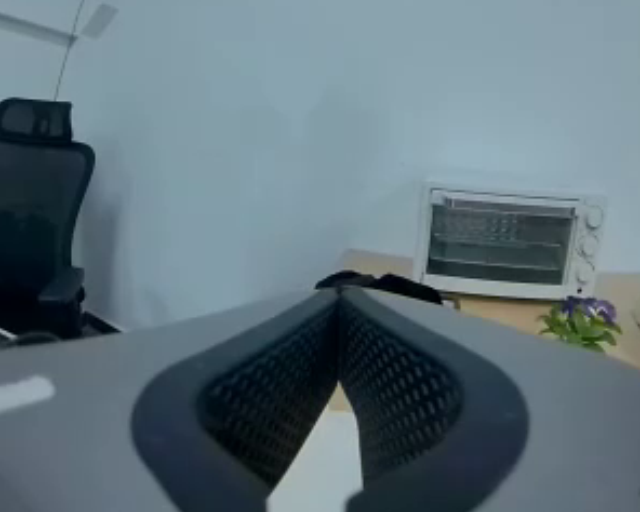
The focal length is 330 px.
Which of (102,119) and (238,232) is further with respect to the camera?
(102,119)

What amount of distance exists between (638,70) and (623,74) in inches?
2.30

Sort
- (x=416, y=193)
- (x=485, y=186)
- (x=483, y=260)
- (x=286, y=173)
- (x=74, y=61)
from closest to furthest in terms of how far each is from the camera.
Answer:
(x=485, y=186) < (x=483, y=260) < (x=416, y=193) < (x=286, y=173) < (x=74, y=61)

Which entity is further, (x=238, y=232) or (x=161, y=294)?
(x=161, y=294)

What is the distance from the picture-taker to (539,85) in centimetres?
71.2

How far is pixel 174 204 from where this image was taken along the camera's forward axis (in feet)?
4.018

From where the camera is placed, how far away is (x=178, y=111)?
1102 millimetres

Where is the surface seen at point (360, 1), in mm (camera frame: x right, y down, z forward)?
(117, -764, 779)

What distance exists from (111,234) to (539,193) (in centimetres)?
162.2

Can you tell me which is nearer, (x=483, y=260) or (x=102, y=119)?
(x=483, y=260)

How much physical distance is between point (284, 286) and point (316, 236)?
22.0 cm

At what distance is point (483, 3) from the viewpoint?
0.674 metres

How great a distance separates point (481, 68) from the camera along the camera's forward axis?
29.38 inches

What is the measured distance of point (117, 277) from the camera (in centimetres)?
146.3

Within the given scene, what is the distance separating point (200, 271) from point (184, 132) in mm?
528

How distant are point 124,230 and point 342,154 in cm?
103.9

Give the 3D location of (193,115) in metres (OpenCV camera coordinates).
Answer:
(-0.478, -0.487, 1.085)

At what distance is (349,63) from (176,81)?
69.1 cm

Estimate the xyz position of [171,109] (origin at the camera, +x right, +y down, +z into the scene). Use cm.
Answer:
(-58.4, -52.5, 111.0)

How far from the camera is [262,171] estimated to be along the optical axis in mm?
1058

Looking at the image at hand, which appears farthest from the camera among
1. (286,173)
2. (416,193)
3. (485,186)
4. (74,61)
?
(74,61)

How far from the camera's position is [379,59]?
826 millimetres

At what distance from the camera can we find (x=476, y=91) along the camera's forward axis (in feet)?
2.541
